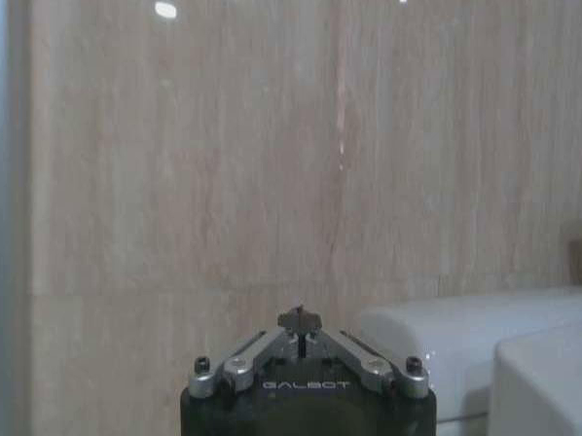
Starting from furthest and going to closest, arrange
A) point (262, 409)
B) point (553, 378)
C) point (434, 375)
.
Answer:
1. point (434, 375)
2. point (553, 378)
3. point (262, 409)

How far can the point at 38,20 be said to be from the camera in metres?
0.33

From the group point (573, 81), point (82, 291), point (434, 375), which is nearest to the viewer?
point (434, 375)

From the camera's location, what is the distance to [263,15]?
41.5 cm

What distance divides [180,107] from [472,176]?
19.57 inches

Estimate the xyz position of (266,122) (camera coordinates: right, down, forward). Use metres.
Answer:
(-0.033, -0.095, 0.419)

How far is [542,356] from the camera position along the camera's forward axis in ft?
0.87

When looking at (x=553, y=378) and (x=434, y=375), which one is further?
(x=434, y=375)

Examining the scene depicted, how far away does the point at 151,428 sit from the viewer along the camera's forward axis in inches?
14.67

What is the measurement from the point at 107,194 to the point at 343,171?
306 millimetres

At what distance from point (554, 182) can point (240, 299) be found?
0.67 m

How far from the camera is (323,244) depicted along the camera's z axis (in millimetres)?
456

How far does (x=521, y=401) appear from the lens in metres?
0.24

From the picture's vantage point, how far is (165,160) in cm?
37.5

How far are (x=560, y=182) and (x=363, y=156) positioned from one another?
0.49m

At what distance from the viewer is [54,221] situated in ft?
1.10

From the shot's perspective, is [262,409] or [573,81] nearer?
[262,409]

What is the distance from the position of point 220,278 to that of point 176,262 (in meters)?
0.06

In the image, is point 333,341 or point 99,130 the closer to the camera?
point 333,341

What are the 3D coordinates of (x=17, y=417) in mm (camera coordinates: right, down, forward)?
(-288, 157, 324)

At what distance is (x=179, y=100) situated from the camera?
0.38m

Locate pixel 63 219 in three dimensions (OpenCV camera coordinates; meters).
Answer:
(-0.248, 0.001, 0.338)

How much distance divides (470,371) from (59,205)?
1.477ft
